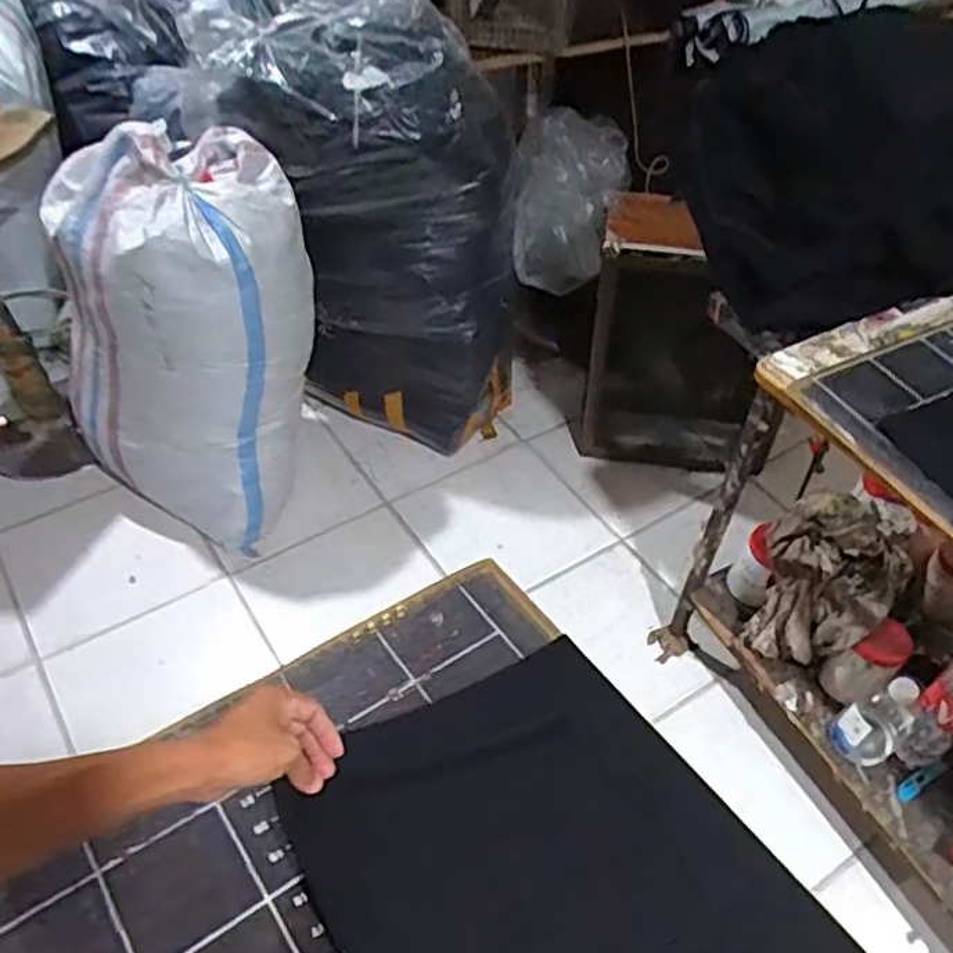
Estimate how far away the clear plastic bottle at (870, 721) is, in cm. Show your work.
Endpoints: (842, 756), (918, 685)
Real size: about 16.8 cm
Apparent size = sqrt((918 - 842)^2 + (756 - 685)^2) = 104 px
Focal length: about 780 px
Distance = focal length * real size / apparent size = 780 * 16.8 / 104 = 126.0 cm
